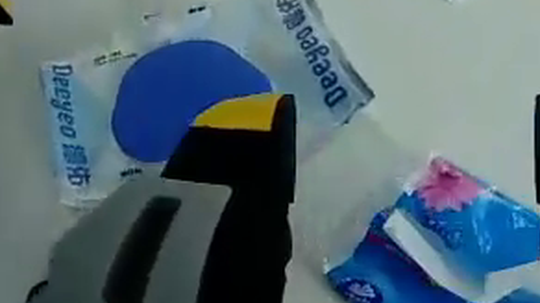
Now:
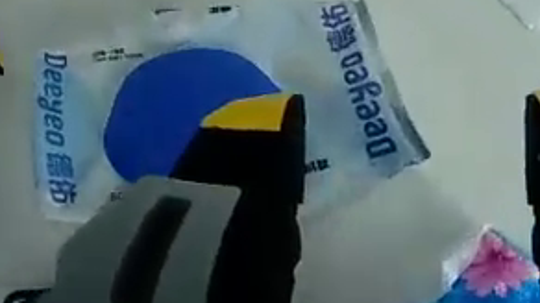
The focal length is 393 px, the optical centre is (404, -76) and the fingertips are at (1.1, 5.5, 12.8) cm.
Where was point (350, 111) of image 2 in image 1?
[308, 71]
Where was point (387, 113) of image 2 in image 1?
[337, 67]
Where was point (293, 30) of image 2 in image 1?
[255, 18]
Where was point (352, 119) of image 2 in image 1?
[310, 77]
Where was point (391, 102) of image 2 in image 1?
[339, 59]
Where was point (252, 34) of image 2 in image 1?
[223, 25]
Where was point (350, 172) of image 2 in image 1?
[314, 121]
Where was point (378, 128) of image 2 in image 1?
[331, 80]
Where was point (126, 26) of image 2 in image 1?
[120, 32]
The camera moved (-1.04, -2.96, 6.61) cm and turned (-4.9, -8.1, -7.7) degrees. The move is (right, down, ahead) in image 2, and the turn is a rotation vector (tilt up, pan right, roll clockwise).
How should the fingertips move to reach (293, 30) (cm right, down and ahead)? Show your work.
In image 1: (255, 18)
Lens distortion: noticeable, but triangulation still works here
Corrected for the turn = (255, 18) rotated by (4.9, 8.1, 7.7) degrees = (309, -36)
Shift in y = -36 - 30 = -66 px
Pixels from centre = -36 - (-76) = 40 px
Depth = (focal length · move down - pixels from centre · move ahead) / shift = (393 · (-2.96) - 40 · 6.61) / (-66) = (-1163.28 - 264.4) / (-66) = -1427.68 / (-66) = 21.6 cm
Right of the camera ≈ -6.4 cm
Down from the camera ≈ 6.1 cm
From the fingertips = (right, down, depth) - fingertips = (-6.4, 6.1, 21.6) - (1.1, 5.5, 12.8) = (-7.5, 0.6, 8.8) cm
Is that point where the fingertips would close? no
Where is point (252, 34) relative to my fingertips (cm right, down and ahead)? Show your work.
In image 1: (223, 25)
Lens distortion: noticeable, but triangulation still works here
Corrected for the turn = (223, 25) rotated by (4.9, 8.1, 7.7) degrees = (280, -34)
Shift in y = -34 - 34 = -68 px
Pixels from centre = -34 - (-76) = 42 px
Depth = (focal length · move down - pixels from centre · move ahead) / shift = (393 · (-2.96) - 42 · 6.61) / (-68) = (-1163.28 - 277.62) / (-68) = -1440.9 / (-68) = 21.2 cm
Right of the camera ≈ -8.9 cm
Down from the camera ≈ 6.4 cm
From the fingertips = (right, down, depth) - fingertips = (-8.9, 6.4, 21.2) - (1.1, 5.5, 12.8) = (-10.0, 0.9, 8.4) cm
Is that point where the fingertips would close? no
